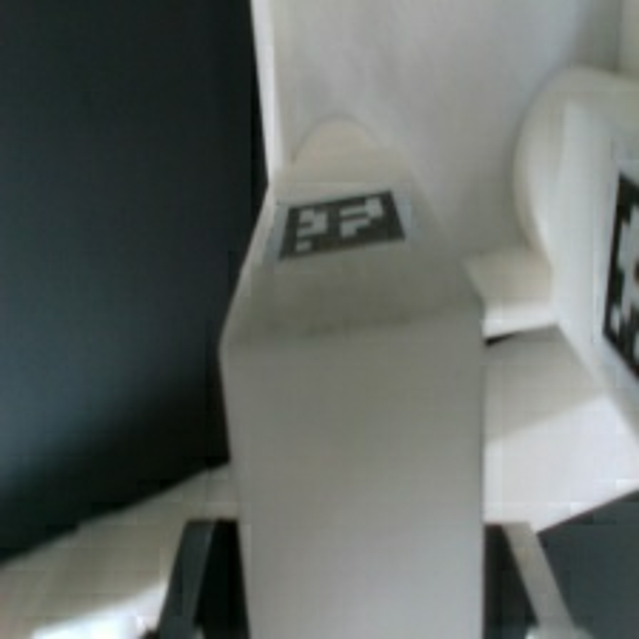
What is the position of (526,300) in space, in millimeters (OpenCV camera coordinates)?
(62, -2, 139)

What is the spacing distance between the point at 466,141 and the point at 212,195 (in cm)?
7.8

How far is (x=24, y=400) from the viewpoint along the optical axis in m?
0.155

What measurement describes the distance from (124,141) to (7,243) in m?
0.044

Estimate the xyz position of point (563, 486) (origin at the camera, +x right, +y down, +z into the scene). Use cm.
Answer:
(7.3, 3.0, 13.9)

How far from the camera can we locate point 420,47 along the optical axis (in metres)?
0.131

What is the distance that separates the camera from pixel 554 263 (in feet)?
0.447

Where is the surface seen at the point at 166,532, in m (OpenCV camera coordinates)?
(-0.051, 0.040, 0.148)

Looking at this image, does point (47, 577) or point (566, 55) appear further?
point (47, 577)

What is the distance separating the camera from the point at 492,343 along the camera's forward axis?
0.148 m

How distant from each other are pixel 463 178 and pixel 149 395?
0.363 ft

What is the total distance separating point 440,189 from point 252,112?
0.194 ft

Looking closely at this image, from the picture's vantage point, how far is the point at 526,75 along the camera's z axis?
13.3cm

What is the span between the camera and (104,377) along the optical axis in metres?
0.153

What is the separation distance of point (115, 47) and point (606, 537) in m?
0.191

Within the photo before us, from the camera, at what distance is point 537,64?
0.132 m

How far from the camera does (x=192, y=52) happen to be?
0.428 ft

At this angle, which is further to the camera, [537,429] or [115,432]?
[115,432]

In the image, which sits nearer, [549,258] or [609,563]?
[549,258]

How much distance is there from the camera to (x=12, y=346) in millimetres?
150

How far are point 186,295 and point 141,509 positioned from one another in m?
0.049
